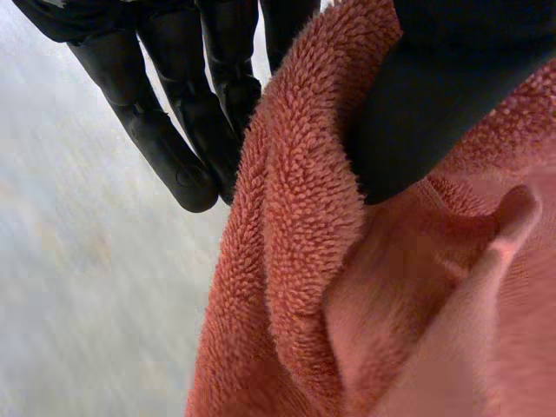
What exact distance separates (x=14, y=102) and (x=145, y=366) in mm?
426

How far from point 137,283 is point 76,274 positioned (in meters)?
0.084

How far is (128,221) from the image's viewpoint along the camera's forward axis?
50.9 centimetres

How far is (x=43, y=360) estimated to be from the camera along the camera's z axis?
0.452 meters

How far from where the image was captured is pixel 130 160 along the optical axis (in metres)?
0.524

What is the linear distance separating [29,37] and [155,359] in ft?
1.693

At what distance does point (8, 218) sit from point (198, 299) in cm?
28.5

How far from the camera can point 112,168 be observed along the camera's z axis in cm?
51.5

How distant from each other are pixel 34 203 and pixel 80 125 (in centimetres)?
13.2

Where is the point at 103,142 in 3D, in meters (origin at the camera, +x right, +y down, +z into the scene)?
(-0.267, -0.105, 0.517)

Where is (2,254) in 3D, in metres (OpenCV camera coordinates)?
(-0.375, 0.059, 0.457)

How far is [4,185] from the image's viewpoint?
0.471 m

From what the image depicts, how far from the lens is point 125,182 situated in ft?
1.694

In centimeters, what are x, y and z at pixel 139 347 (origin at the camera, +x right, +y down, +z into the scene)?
(-20.0, 19.4, 48.5)

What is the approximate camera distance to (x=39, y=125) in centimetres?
49.6

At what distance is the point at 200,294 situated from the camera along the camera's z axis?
1.701ft

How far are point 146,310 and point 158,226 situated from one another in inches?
4.91

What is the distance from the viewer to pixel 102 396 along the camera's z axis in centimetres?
46.4
